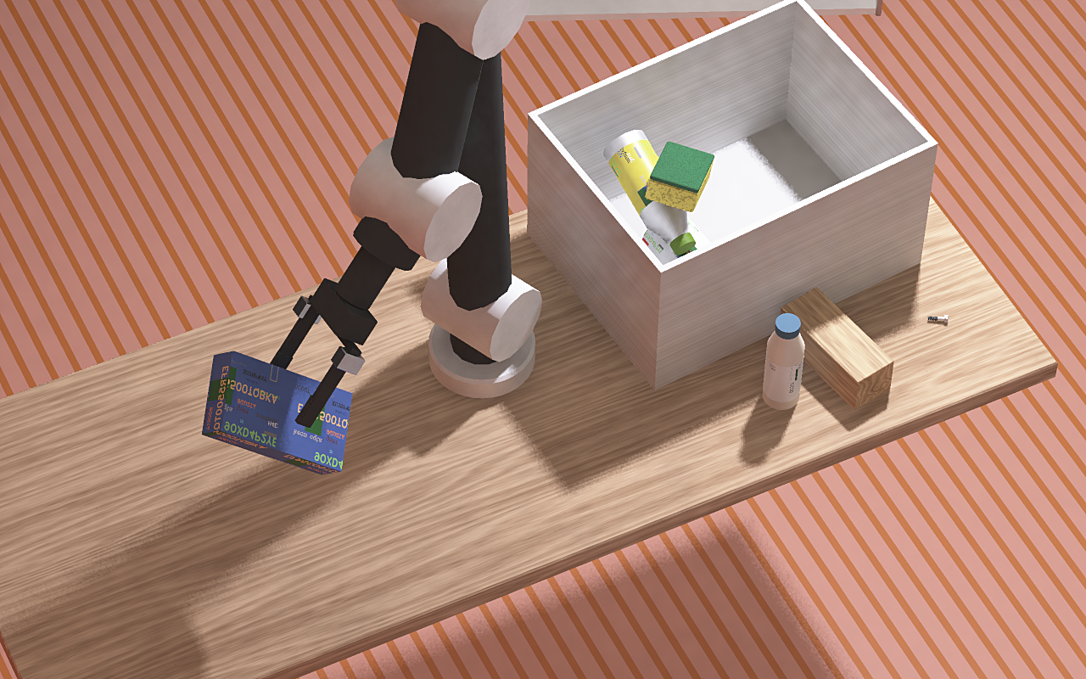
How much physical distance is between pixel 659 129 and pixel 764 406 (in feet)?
1.33

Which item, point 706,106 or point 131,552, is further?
point 706,106

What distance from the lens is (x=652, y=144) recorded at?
4.23 meters

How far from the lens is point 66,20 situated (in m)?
5.69

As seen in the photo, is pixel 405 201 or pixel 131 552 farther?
pixel 131 552

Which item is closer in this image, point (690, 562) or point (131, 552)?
point (131, 552)

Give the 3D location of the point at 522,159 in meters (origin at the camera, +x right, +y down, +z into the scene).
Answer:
(-0.034, -0.297, 5.493)

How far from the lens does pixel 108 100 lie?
5573mm

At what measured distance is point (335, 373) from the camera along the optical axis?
3675 mm

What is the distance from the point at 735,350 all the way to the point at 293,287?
4.493ft

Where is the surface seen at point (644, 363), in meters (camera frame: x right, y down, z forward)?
(0.124, 0.030, 4.060)

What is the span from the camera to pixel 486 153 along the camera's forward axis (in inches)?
147.38

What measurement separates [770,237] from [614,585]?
1.10 metres

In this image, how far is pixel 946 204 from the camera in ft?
17.84

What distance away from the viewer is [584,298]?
4.15m

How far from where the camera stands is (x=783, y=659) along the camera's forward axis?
4863mm

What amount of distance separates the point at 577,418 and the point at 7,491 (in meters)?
0.69
